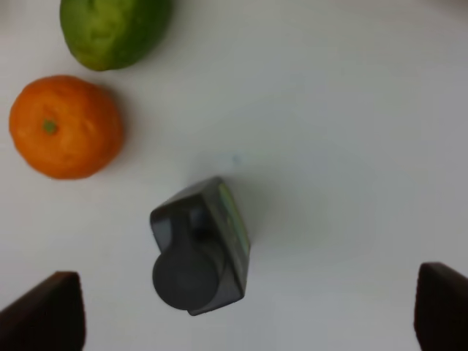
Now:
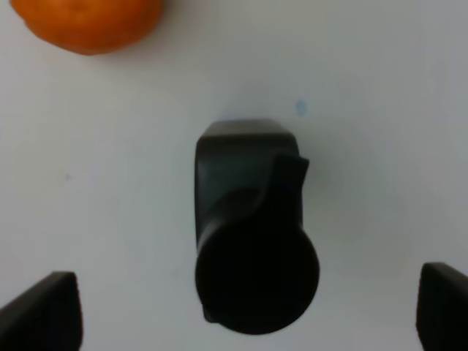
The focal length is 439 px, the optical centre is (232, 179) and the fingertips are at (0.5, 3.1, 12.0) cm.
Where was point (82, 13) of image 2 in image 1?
[70, 160]
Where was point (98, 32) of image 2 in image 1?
[84, 165]
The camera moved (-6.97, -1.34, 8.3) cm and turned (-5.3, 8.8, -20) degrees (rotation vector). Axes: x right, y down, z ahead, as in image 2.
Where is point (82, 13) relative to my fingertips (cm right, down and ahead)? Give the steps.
Match in image 1: (70, 160)
Lens distortion: small
With the camera's turn undone = (70, 160) rotated by (5.3, -8.8, 20) degrees = (12, 45)
Disparity in x = 12 - 82 = -70 px
Pixels from centre = 12 - 232 = -220 px
Depth = (focal length * move right - pixels from centre * move ahead) / disparity = (439 * (-6.97) - (-220) * 8.3) / (-70) = (-3059.83 - (-1826)) / (-70) = -1233.83 / (-70) = 17.6 cm
Right of the camera: about -5.9 cm
Down from the camera: about -6.5 cm
Offset = (right, down, depth) - fingertips = (-5.9, -6.5, 17.6) - (0.5, 3.1, 12.0) = (-6.4, -9.6, 5.6) cm
If I closed now, would that point be between the fingertips? no
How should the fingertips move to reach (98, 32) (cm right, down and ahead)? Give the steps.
Match in image 1: (84, 165)
Lens distortion: small
With the camera's turn undone = (84, 165) rotated by (5.3, -8.8, 20) degrees = (26, 56)
Disparity in x = 26 - 98 = -72 px
Pixels from centre = 26 - 232 = -206 px
Depth = (focal length * move right - pixels from centre * move ahead) / disparity = (439 * (-6.97) - (-206) * 8.3) / (-72) = (-3059.83 - (-1709.8)) / (-72) = -1350.03 / (-72) = 18.8 cm
Right of the camera = (x - centre x) * depth / focal length = (98 - 232) * 18.8 / 439 = -5.7 cm
Down from the camera = (y - centre y) * depth / focal length = (32 - 179) * 18.8 / 439 = -6.3 cm
Offset = (right, down, depth) - fingertips = (-5.7, -6.3, 18.8) - (0.5, 3.1, 12.0) = (-6.2, -9.4, 6.8) cm
If I closed now, would that point be between the fingertips? no
